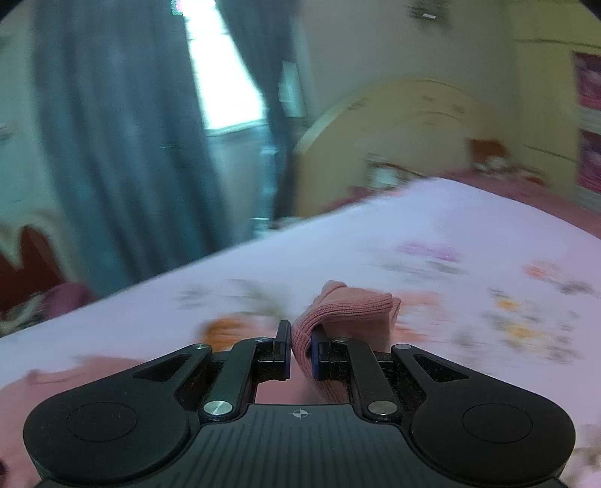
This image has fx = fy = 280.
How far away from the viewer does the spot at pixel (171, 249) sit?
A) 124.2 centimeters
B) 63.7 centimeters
A) 124.2 centimeters

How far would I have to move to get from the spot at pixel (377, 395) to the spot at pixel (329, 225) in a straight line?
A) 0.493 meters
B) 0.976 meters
A) 0.493 meters

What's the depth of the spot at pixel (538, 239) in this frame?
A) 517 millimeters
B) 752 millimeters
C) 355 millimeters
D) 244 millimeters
C) 355 millimeters

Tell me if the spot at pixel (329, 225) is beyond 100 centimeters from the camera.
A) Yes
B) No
B) No

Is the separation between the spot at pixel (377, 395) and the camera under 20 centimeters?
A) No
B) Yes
B) Yes

